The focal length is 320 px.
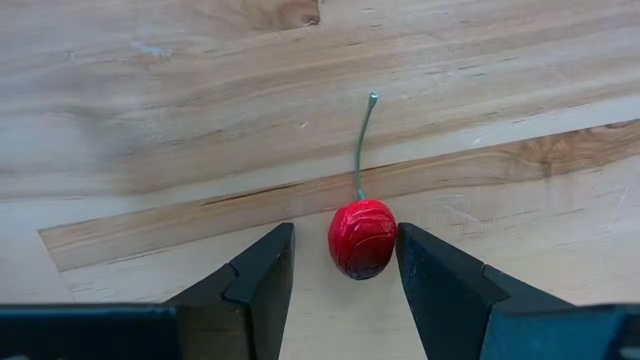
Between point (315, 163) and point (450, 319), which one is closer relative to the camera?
point (450, 319)

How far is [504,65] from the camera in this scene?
0.10 meters

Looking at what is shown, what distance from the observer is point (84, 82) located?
86mm

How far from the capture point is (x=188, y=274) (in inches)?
4.23

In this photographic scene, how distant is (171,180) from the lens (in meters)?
0.10

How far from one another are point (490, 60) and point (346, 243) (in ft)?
0.23

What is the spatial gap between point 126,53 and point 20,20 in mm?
25

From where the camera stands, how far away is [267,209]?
4.08 inches

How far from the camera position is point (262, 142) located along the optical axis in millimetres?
97

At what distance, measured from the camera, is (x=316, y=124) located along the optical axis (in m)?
0.10

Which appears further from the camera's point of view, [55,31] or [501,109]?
[501,109]

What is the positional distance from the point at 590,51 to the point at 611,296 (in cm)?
10.1

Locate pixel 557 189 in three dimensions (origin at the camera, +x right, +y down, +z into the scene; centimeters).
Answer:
(8.4, 0.2, 11.5)

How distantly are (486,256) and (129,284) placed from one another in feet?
0.41

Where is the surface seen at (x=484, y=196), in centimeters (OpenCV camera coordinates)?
(5.6, 0.5, 11.2)

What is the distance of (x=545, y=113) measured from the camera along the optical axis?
0.345ft

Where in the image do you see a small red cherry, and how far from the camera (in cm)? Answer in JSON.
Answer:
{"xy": [362, 238], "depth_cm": 10.0}
